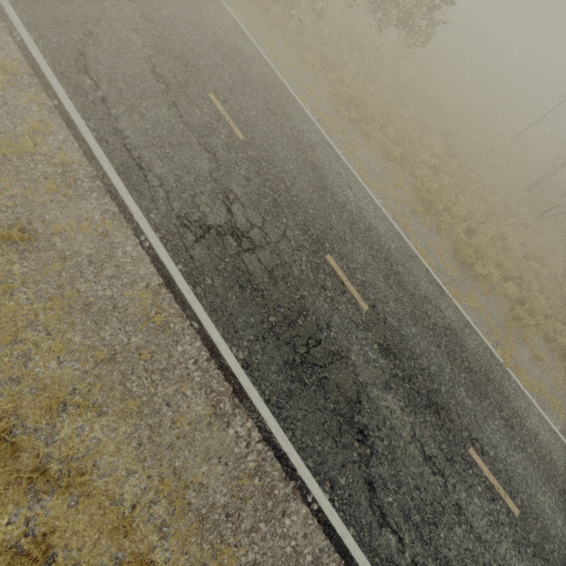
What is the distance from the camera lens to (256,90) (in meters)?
9.35

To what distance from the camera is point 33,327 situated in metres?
4.53

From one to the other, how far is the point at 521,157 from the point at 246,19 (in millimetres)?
19227

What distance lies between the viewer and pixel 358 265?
7.88m

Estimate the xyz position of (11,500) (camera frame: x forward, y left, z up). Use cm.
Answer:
(371, 357, -286)

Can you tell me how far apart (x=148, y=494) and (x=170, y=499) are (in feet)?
1.11

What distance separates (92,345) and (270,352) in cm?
315

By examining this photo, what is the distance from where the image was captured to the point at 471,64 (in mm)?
23969

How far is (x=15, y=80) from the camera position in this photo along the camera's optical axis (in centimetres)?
615

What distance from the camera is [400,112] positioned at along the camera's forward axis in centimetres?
1359

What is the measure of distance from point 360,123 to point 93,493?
13471 mm

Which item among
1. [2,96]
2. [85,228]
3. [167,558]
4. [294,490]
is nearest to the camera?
[167,558]

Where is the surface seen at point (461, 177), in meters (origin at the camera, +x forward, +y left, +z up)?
(13.91, -8.76, 5.20)

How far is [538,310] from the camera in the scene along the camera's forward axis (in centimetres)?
1109

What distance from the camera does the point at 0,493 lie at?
12.2 ft

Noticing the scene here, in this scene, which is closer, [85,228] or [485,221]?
[85,228]

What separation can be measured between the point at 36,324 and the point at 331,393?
5.45 metres

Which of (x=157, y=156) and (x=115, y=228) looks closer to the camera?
(x=115, y=228)

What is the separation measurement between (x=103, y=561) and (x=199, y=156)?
7.70 metres

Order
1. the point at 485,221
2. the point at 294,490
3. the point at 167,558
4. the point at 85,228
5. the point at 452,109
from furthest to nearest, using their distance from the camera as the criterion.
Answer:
1. the point at 452,109
2. the point at 485,221
3. the point at 85,228
4. the point at 294,490
5. the point at 167,558

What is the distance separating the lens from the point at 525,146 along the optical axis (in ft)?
68.1

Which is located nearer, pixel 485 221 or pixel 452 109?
pixel 485 221
